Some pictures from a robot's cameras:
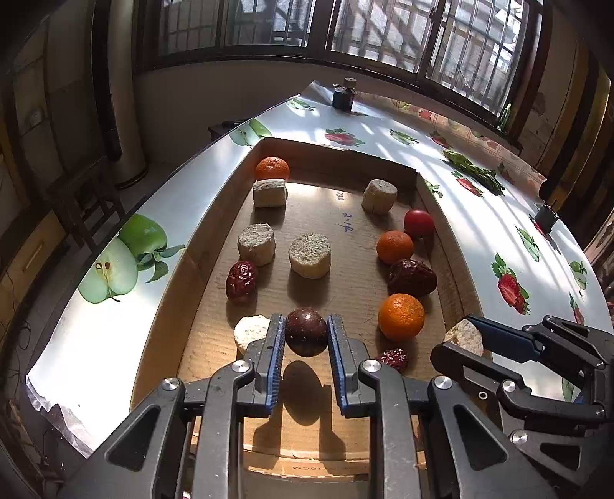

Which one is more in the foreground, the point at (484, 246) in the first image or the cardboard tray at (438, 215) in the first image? the cardboard tray at (438, 215) in the first image
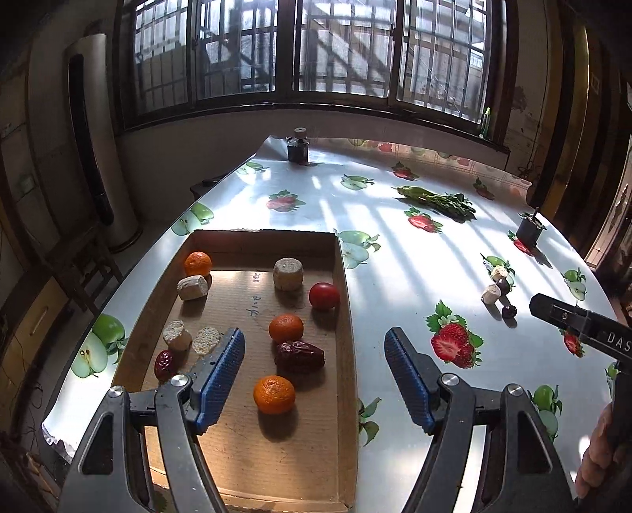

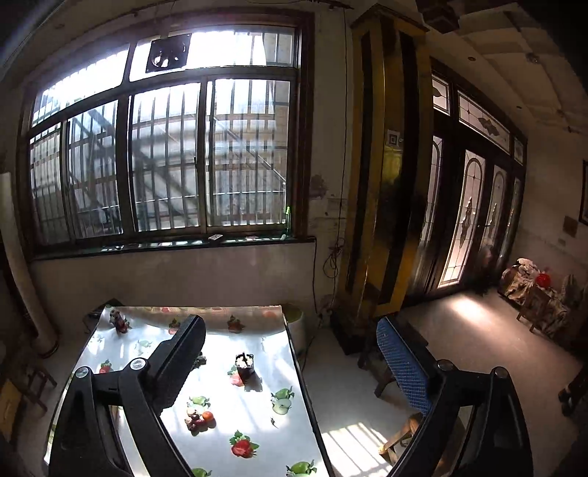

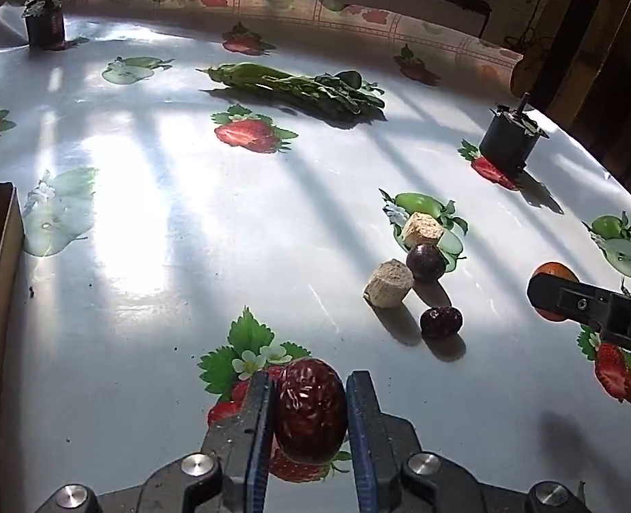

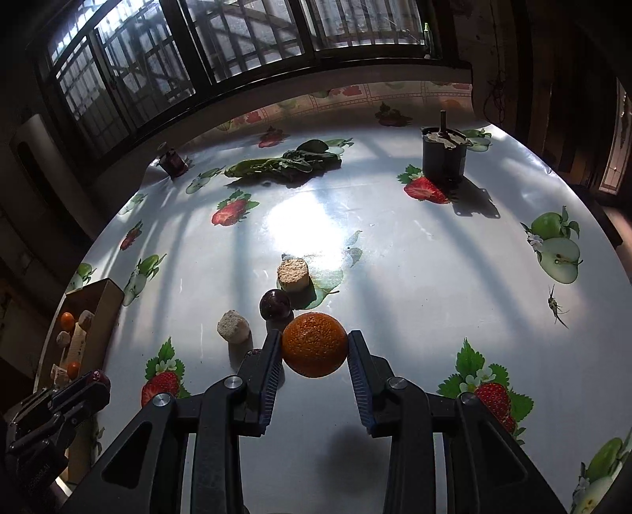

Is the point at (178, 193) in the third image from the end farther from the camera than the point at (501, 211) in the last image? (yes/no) yes
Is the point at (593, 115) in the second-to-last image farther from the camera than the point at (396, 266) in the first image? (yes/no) yes
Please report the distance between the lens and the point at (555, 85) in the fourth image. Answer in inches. 46.7 in
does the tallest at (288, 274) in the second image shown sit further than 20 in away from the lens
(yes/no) no
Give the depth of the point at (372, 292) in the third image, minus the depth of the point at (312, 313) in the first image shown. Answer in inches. 51.9 in
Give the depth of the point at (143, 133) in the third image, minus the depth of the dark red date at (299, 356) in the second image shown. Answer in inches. 36.9 in
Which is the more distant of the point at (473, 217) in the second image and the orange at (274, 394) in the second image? the point at (473, 217) in the second image
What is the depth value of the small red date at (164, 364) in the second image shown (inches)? 6.9 in
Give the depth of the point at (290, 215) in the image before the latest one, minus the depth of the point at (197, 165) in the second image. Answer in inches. -41.0 in
